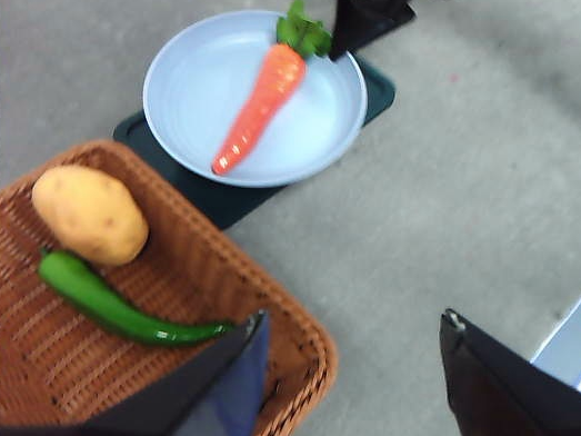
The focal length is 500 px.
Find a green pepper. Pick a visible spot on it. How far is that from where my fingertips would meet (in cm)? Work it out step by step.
Where the fingertips would meet: pixel (355, 327), depth: about 13.3 cm
Green pepper: pixel (116, 303), depth: about 38.1 cm
Forward = object depth - fingertip depth = 38.1 - 13.3 = 24.8 cm
Right of the fingertips: about -18.0 cm
Down from the fingertips: about 3.2 cm
Straight-line distance = sqrt(forward^2 + right^2 + down^2) = sqrt(24.8^2 + (-18.0)^2 + 3.2^2) = 30.8 cm
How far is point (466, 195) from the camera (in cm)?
50.5
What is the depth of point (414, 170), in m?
0.52
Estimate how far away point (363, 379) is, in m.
0.41
